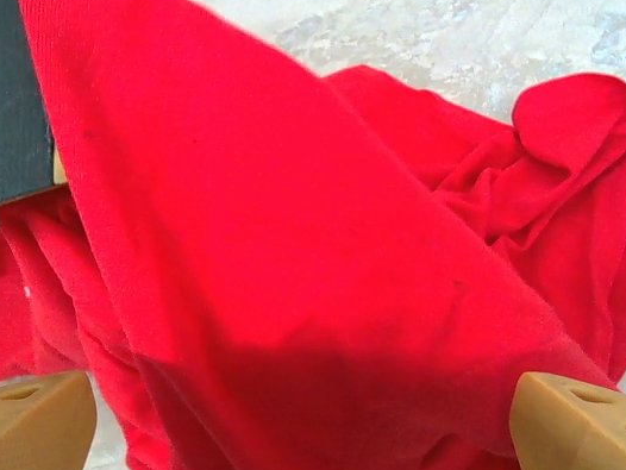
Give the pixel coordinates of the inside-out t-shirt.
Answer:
(277, 218)

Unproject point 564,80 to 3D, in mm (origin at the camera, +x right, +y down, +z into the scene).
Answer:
(144, -89, 270)

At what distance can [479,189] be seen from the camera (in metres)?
0.256

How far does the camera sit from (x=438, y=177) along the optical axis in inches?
11.68

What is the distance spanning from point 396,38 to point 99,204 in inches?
14.61

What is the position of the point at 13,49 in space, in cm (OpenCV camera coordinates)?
(-5.7, -3.5, 8.6)

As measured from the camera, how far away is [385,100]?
0.345m

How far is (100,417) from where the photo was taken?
0.981 feet

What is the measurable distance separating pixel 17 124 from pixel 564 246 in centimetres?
24.0

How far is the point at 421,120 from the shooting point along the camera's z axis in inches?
13.02

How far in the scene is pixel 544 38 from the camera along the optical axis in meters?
0.349

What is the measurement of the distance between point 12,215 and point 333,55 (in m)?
0.360

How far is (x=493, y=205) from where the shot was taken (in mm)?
249

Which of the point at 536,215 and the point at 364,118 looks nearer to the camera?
the point at 536,215

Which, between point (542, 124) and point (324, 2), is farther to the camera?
point (324, 2)

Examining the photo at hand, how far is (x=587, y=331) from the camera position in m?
0.221

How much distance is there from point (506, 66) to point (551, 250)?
0.172 metres

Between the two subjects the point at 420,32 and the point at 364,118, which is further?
the point at 420,32
